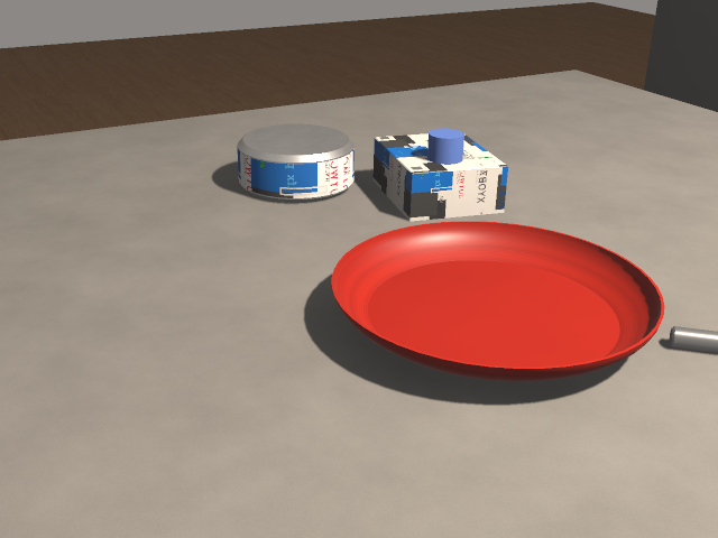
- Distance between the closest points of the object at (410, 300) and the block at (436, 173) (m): 0.06
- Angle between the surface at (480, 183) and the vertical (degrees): 0
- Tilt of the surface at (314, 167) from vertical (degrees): 2
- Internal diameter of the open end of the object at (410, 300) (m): 0.17
